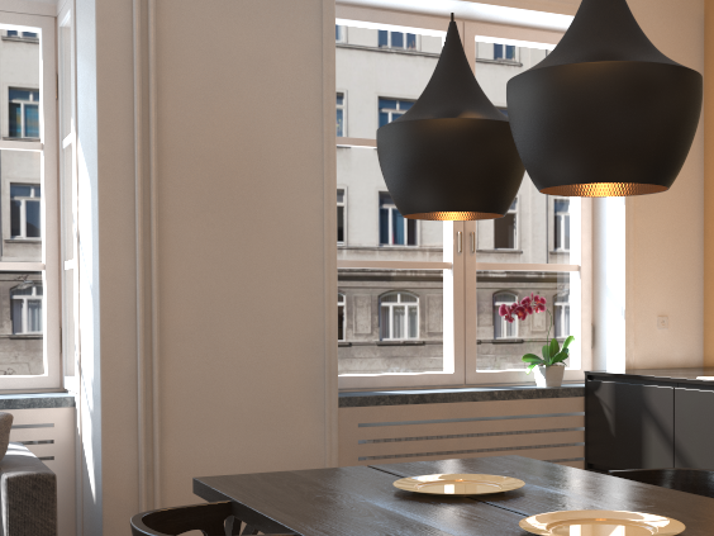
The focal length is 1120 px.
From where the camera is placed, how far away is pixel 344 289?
52.3 m

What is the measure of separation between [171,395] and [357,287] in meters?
48.1

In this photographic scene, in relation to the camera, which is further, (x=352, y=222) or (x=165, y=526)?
(x=352, y=222)

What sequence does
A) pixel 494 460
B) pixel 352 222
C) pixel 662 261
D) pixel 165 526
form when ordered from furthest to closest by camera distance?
1. pixel 352 222
2. pixel 662 261
3. pixel 494 460
4. pixel 165 526

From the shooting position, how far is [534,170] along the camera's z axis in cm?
232

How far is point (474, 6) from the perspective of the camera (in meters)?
4.96

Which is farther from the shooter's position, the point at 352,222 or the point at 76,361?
the point at 352,222

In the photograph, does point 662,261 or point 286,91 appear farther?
point 662,261

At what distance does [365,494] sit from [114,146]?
197cm

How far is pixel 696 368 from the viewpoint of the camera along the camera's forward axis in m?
5.17

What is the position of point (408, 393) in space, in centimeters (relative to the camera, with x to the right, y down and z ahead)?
(22, 53, 473)

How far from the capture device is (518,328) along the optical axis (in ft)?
172

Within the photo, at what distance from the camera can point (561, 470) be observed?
329 centimetres

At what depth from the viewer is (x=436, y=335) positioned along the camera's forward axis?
5230 cm

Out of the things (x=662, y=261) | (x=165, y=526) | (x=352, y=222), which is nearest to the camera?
(x=165, y=526)

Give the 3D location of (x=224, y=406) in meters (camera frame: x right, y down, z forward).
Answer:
(-0.52, 0.54, 4.41)

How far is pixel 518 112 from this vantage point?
7.56ft

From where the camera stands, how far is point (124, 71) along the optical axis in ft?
14.2

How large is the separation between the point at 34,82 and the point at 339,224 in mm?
16936

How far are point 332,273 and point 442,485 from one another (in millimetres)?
1702

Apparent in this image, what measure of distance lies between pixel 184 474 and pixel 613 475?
178cm

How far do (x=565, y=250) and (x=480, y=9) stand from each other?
49.0m

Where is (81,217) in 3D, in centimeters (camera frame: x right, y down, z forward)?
(-110, -20, 462)
